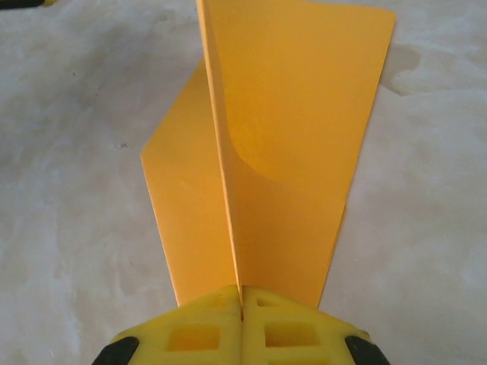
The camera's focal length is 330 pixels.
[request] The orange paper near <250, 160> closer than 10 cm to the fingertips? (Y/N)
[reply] Y
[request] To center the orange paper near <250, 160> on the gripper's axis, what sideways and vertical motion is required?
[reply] 0.4 cm right / 2.1 cm up
